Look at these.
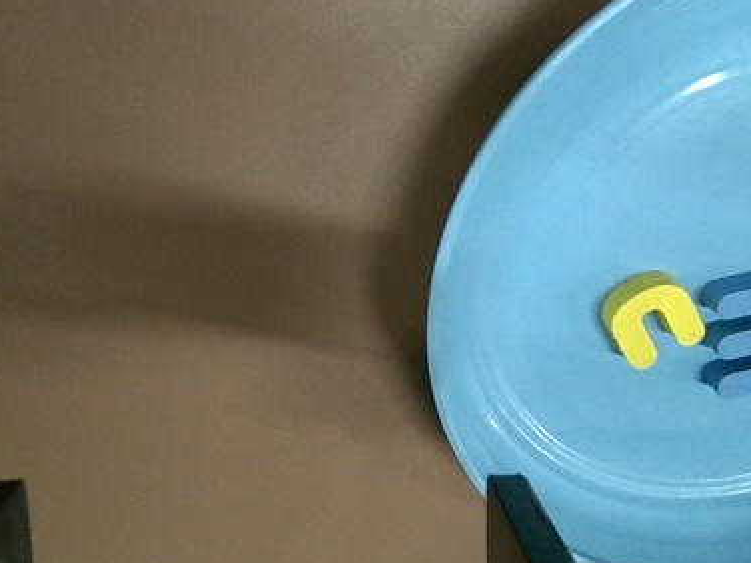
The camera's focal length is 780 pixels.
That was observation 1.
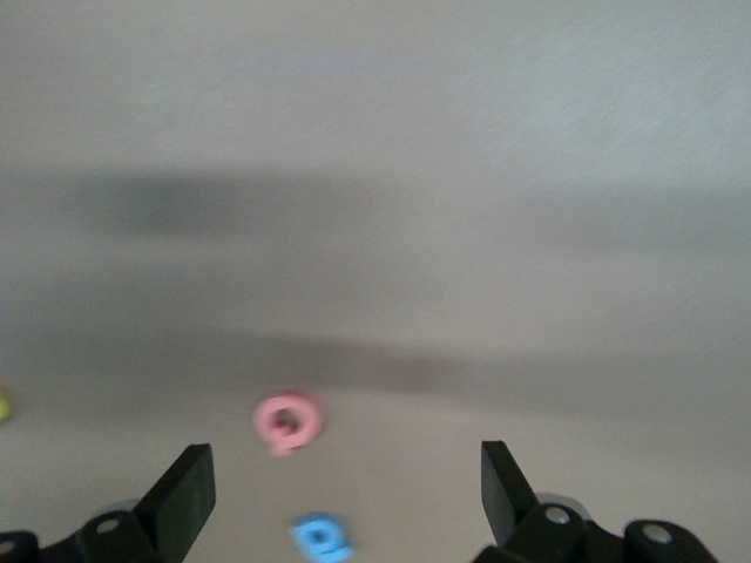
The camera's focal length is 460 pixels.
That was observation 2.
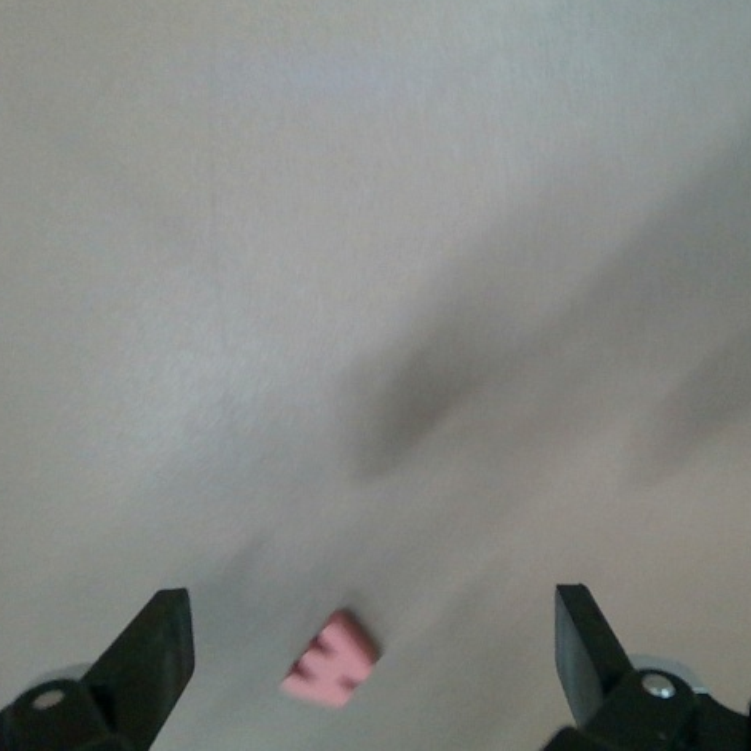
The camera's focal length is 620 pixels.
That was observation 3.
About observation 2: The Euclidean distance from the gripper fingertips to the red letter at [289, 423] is 10.1 centimetres.
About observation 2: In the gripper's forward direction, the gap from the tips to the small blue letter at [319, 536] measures 9.9 centimetres.
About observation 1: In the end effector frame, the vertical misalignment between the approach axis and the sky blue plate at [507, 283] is 3.4 centimetres up.
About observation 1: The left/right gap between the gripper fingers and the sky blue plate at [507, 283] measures 6.4 centimetres to the right.
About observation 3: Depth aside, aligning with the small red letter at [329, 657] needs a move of 2.0 centimetres to the left and 5.1 centimetres down.
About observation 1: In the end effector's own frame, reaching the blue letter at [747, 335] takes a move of 13.4 centimetres to the right, 1.7 centimetres up and 5.3 centimetres forward.
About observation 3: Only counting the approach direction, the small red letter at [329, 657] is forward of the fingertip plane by 5.5 centimetres.
